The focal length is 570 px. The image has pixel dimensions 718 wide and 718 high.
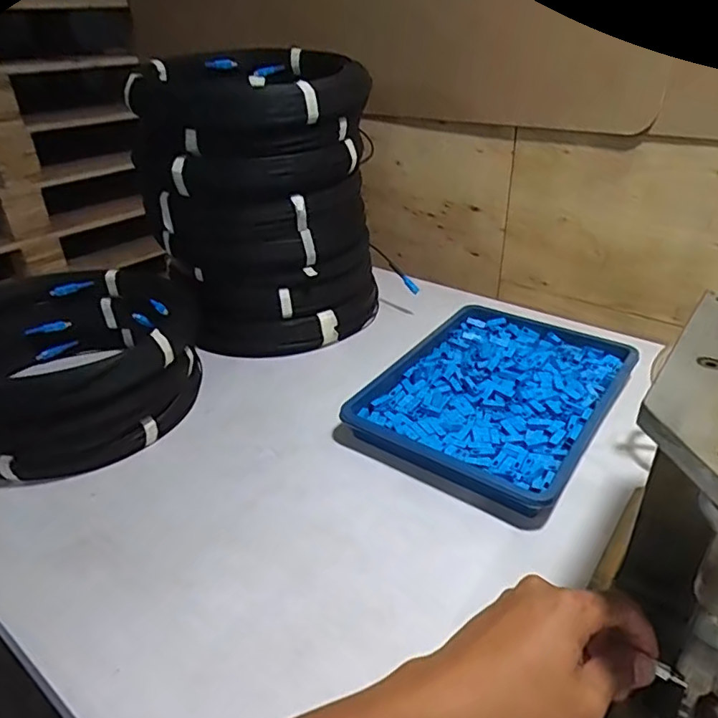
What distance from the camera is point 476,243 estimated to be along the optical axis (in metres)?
1.012

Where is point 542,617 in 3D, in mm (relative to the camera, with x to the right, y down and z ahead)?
(107, 150, 330)

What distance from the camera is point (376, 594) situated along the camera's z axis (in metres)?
0.464

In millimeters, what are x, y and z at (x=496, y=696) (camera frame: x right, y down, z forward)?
(75, 183, 309)

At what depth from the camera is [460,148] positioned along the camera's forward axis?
95.0cm

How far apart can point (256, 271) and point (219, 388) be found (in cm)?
16.7

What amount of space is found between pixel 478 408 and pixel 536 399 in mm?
66

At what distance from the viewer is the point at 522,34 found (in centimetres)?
83.1

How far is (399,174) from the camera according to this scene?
103.0cm

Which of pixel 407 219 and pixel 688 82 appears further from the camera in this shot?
pixel 407 219

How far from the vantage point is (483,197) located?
967mm

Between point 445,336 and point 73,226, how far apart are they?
103.6cm

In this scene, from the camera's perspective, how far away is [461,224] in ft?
3.334

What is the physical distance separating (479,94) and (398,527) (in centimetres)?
69.9

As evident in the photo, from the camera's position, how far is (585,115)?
0.817 metres

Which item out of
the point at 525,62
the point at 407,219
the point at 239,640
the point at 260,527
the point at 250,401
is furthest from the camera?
the point at 407,219

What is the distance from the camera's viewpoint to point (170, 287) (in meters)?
0.766

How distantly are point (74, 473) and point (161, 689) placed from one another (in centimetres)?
26.2

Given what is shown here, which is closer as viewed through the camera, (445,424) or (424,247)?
(445,424)

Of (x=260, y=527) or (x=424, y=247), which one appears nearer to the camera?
(x=260, y=527)

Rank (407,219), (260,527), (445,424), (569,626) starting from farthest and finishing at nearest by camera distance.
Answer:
(407,219)
(445,424)
(260,527)
(569,626)

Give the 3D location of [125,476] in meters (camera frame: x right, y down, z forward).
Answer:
(-0.238, 0.120, 0.579)

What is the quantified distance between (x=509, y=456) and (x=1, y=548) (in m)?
0.481
